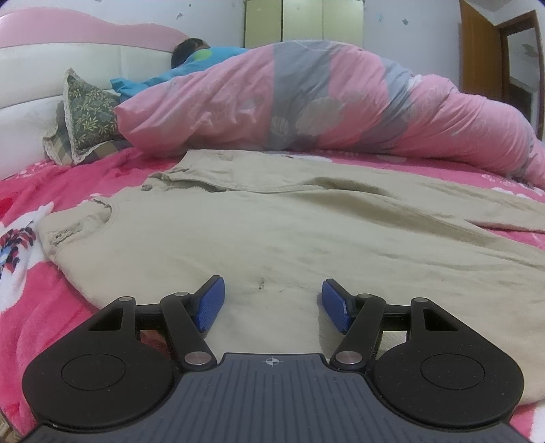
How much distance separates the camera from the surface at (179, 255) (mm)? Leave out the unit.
182
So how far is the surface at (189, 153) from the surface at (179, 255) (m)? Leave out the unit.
0.367
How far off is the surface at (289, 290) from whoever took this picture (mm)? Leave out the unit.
155
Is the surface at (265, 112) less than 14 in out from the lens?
Nope
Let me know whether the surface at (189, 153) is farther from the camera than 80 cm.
Nope
